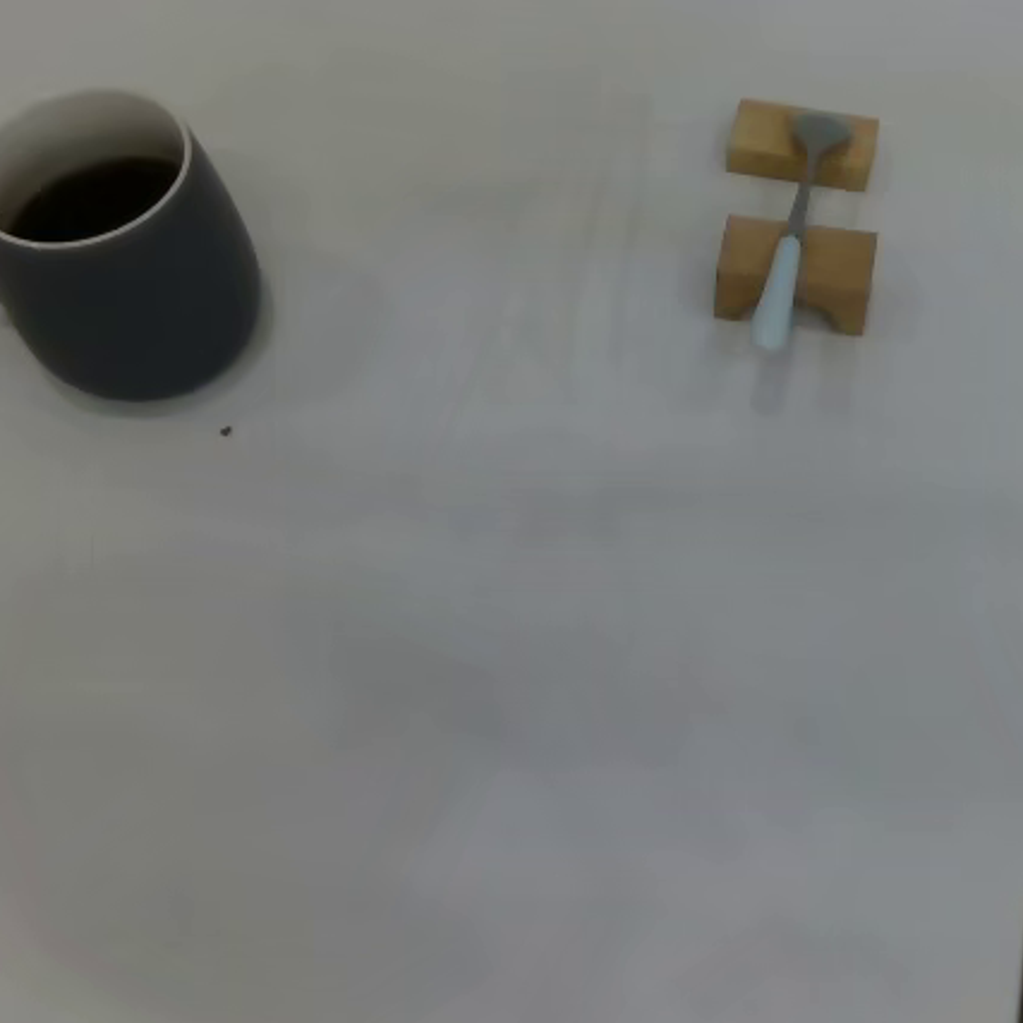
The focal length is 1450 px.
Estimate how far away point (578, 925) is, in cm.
46.8
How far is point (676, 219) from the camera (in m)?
0.61
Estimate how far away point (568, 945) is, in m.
0.47
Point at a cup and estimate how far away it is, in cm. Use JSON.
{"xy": [128, 276], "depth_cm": 51.3}
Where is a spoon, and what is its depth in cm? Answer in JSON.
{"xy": [787, 267], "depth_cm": 56.4}
